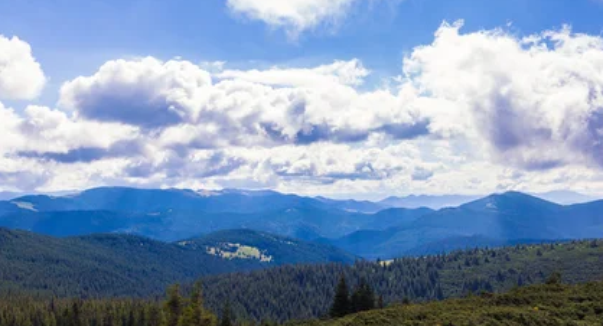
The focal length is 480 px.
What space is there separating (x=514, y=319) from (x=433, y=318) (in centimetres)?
855

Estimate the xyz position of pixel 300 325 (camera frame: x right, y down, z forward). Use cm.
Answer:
(-25, 2089, 6344)

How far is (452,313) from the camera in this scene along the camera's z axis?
6201cm

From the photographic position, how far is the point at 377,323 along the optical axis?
57421 millimetres

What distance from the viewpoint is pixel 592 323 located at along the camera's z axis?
52065 mm

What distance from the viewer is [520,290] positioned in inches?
3237

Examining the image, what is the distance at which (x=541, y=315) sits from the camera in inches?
2244

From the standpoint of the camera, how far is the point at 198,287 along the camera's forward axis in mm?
74636

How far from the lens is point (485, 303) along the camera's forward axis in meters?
73.5

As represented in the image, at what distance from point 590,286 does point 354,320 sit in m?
46.7

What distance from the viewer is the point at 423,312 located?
64.8m

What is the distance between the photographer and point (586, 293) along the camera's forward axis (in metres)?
74.5

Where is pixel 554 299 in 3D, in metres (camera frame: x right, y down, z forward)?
(35.04, 18.89, 70.75)

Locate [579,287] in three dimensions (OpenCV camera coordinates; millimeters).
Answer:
(45721, 20544, 84292)
